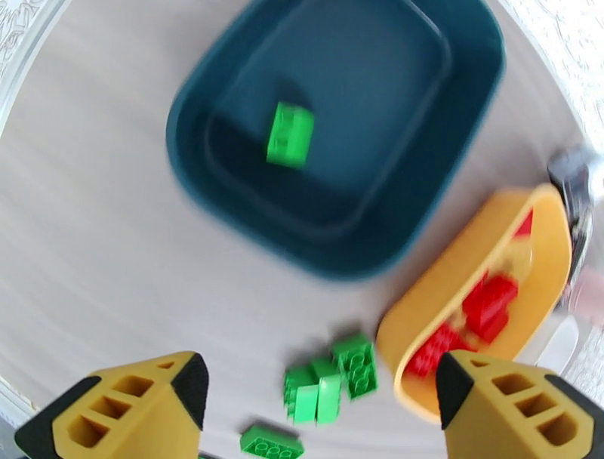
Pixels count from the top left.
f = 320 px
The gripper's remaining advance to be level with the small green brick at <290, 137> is 14 cm.
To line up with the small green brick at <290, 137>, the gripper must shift left.
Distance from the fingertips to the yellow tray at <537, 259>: 35 cm.
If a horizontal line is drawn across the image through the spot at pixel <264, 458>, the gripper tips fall above it.
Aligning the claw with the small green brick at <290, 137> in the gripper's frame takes 2 cm to the left and 4 cm up.
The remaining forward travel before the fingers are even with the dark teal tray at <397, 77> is 20 cm.
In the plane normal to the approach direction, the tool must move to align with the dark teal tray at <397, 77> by 7 cm to the right and 8 cm up.
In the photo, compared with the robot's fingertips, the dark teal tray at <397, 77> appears higher.
